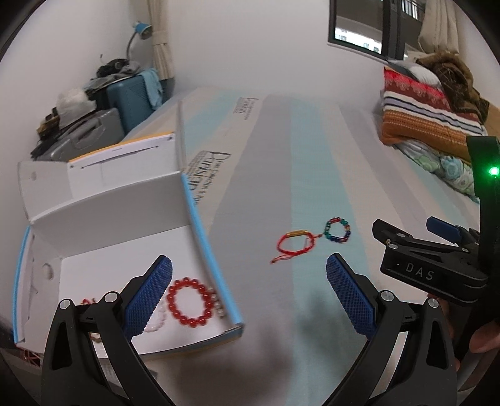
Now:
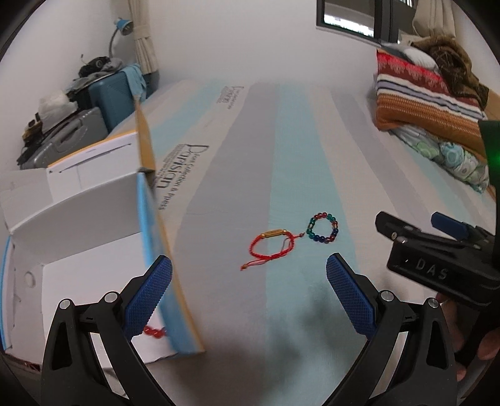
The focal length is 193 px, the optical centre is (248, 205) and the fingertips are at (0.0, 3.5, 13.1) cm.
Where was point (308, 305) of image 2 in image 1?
[327, 296]
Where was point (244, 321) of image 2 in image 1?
[275, 309]
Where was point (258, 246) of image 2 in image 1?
[284, 244]
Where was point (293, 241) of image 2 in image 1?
[313, 240]
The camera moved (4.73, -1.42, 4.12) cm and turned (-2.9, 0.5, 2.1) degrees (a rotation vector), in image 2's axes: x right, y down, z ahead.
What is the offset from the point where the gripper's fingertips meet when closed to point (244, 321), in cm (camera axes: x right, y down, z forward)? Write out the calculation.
Same point in image 1: (275, 309)
Lens distortion: too large to triangulate
Depth ≈ 21.7 cm
Right of the camera ≈ -0.5 cm
Down from the camera ≈ 15.1 cm
From the fingertips = (right, down, depth) - fingertips = (-0.5, 15.1, 21.7) - (0.0, 3.5, 13.1) = (-0.5, 11.6, 8.6) cm
Is that point where the fingertips would close? no
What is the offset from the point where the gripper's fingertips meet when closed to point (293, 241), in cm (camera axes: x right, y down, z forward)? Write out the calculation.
Same point in image 1: (313, 240)
Lens distortion: too large to triangulate
Depth ≈ 29.6 cm
Right of the camera ≈ 7.2 cm
Down from the camera ≈ 5.8 cm
From the fingertips = (right, down, depth) - fingertips = (7.2, 5.8, 29.6) - (0.0, 3.5, 13.1) = (7.2, 2.3, 16.5) cm
Is that point where the fingertips would close? no
